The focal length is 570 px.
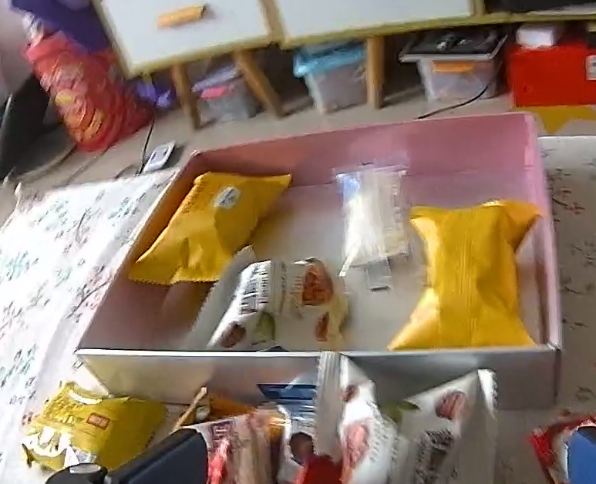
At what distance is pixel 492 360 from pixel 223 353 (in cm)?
12.2

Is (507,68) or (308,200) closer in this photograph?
(308,200)

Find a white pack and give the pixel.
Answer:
(431, 462)

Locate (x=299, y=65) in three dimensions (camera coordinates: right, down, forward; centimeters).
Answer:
(-0.4, -36.8, 116.6)

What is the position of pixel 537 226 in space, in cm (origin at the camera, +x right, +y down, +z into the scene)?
(12.9, -1.0, 29.4)

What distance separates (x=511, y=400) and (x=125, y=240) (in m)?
0.341

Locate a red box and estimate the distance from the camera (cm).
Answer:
(566,73), 94.7 cm

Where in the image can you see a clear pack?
(373,216)

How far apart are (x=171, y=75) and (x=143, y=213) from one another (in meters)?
0.899

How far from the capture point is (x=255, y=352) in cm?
25.9

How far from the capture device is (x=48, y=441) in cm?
29.8

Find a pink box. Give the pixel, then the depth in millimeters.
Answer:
[548,270], 243 millimeters

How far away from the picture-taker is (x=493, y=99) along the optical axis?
1059 millimetres

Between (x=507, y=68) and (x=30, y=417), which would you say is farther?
(x=507, y=68)

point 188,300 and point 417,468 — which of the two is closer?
point 417,468

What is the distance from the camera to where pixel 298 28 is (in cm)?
106.6

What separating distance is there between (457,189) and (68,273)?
1.052 ft

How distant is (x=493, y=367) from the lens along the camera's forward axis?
0.223 metres

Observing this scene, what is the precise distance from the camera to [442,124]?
369mm

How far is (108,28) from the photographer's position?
46.38 inches

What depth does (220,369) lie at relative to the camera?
10.69 inches

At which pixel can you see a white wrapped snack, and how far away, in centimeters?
(277, 304), 28.3 centimeters
